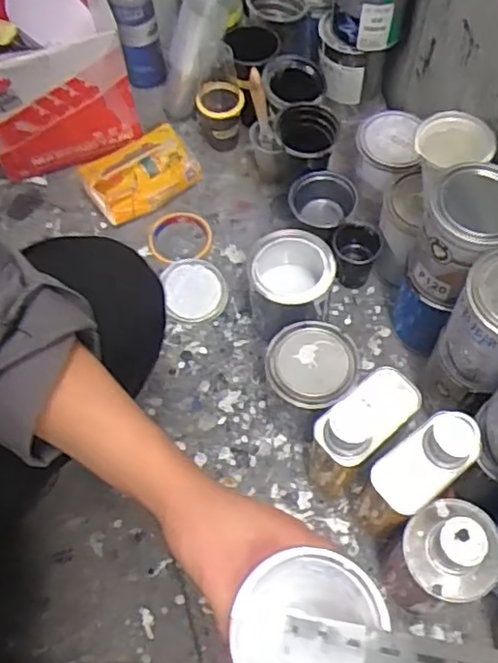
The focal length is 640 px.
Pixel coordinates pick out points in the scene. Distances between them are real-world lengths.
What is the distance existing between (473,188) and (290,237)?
0.798ft

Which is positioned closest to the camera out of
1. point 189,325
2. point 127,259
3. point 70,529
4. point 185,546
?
point 185,546

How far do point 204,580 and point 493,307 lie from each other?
0.39 meters

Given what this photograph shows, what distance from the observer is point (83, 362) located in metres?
0.45

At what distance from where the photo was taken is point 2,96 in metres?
0.93

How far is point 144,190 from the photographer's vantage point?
1012mm

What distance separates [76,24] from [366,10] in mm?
470

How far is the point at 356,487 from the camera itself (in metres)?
0.80

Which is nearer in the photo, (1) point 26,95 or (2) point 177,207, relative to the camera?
(1) point 26,95

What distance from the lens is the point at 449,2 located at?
84.1cm

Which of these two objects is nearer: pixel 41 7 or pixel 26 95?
pixel 26 95

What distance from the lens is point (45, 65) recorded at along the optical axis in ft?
3.11

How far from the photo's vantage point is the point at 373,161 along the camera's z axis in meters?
0.89

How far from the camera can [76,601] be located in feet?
2.48

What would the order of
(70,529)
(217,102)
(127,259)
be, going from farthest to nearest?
(217,102)
(70,529)
(127,259)

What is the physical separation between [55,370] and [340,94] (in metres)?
0.80

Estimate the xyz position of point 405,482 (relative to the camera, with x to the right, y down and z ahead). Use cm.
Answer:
(15.7, 15.2, 62.5)

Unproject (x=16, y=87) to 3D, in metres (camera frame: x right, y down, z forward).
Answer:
(-0.322, -0.340, 0.952)

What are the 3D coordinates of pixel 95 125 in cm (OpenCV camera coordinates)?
(-23.2, -31.4, 102.5)

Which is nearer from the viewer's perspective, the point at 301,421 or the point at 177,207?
the point at 301,421

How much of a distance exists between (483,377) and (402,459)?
0.14 meters

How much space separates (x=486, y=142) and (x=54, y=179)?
2.151ft

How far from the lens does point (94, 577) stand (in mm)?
771
